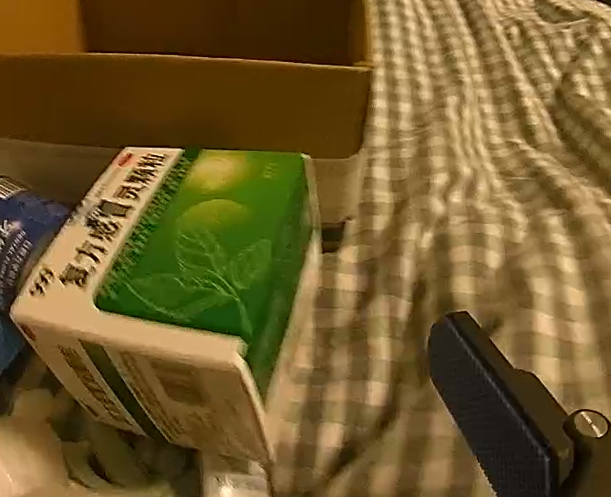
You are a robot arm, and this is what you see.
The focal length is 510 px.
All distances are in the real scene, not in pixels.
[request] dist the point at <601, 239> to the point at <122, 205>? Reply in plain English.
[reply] Straight-line distance, the point at <601, 239> to the point at <122, 205>: 21 cm.
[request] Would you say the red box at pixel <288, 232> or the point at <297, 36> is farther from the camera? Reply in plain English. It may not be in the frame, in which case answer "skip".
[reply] skip
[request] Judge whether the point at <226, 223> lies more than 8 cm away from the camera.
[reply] Yes.
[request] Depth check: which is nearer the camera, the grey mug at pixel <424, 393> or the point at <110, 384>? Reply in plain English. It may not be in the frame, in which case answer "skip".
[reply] skip
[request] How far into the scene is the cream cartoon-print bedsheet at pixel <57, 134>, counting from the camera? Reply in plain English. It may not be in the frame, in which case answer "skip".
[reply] skip
